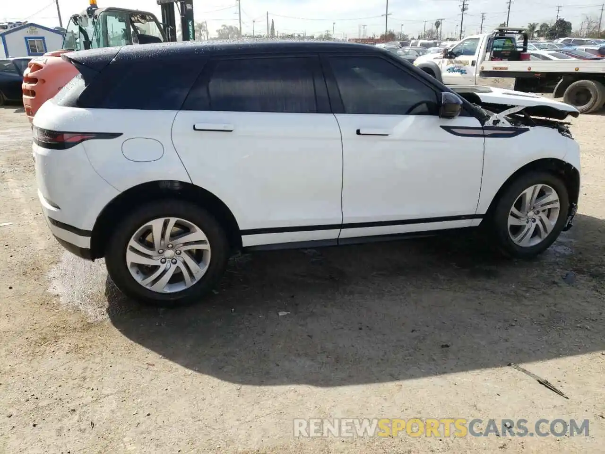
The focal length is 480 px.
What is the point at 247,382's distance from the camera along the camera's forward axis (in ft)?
9.20

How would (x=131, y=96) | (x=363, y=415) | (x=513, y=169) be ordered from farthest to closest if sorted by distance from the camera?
(x=513, y=169) → (x=131, y=96) → (x=363, y=415)

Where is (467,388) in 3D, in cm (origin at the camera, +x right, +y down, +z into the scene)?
(93, 91, 274)

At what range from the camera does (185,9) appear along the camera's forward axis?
10234mm

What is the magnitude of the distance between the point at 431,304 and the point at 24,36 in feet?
136

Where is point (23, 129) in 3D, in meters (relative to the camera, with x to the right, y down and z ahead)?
(-6.87, -2.41, 11.93)

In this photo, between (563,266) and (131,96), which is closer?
(131,96)

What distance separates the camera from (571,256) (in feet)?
14.7

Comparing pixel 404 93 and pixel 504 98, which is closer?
pixel 404 93

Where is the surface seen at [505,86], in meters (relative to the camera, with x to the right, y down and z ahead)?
(5.85, -4.06, 13.98)

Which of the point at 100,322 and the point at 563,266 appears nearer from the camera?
the point at 100,322

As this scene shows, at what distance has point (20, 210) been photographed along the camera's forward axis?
5.77 meters

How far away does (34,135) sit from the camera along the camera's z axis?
11.0 feet

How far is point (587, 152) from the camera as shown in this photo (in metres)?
8.42

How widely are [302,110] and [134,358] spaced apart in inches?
79.3

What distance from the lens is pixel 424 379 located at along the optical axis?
282 centimetres

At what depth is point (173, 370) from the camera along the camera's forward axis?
291 cm

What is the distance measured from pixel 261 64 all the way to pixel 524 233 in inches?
106

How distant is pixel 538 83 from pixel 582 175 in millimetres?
8258

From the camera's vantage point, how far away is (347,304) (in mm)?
3656

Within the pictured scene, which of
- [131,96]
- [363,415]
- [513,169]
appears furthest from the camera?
[513,169]

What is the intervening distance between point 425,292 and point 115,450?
97.3 inches

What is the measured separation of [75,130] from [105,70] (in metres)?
0.47
